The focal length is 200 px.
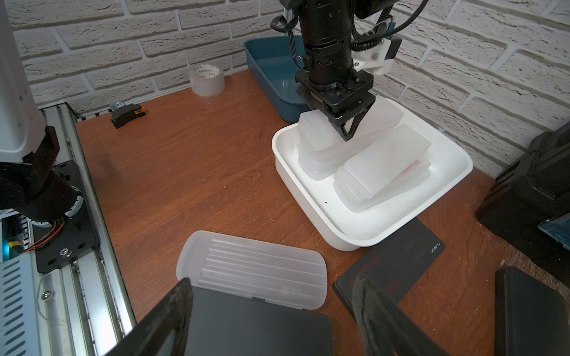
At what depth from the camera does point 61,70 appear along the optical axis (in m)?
0.448

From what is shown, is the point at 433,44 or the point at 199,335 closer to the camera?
the point at 199,335

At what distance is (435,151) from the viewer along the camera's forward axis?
424 millimetres

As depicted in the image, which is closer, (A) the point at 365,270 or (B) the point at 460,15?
(A) the point at 365,270

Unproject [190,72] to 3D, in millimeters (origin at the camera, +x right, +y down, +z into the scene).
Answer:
(-229, -260, 544)

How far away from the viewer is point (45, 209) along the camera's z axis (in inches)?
11.28

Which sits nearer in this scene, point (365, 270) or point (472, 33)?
point (365, 270)

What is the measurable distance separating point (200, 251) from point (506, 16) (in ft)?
2.173

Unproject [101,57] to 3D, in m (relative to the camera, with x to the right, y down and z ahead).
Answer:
(-0.417, -0.264, 0.479)

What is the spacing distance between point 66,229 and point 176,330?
0.363 metres

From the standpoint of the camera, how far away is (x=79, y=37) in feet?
1.435

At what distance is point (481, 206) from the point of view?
38.8 cm

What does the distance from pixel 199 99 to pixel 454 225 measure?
0.636 metres

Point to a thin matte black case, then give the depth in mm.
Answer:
[259, 326], 245 mm

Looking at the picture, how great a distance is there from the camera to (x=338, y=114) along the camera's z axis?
27.3 centimetres

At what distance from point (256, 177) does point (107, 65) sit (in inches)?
18.33

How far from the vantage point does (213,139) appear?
0.463 meters

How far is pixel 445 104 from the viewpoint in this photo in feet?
1.628
